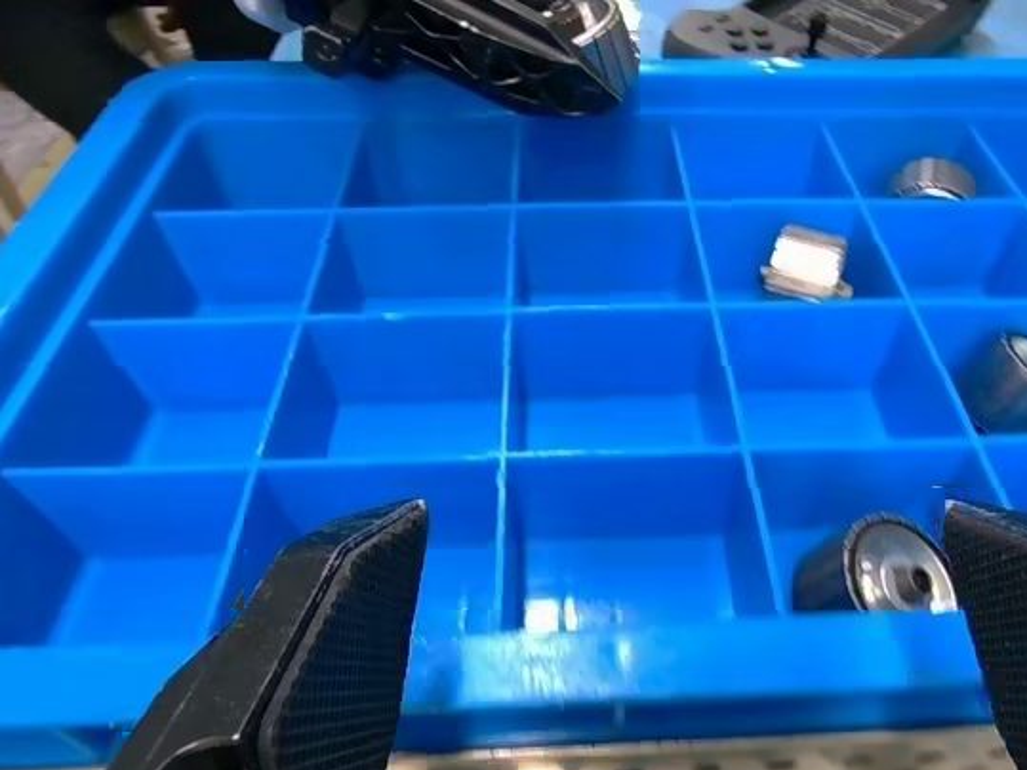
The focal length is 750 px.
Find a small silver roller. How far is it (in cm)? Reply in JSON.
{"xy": [925, 180], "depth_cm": 24.8}
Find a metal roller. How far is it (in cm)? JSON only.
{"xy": [883, 567], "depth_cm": 15.7}
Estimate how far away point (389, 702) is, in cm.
8.4
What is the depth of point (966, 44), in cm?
39.5
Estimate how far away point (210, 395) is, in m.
0.210
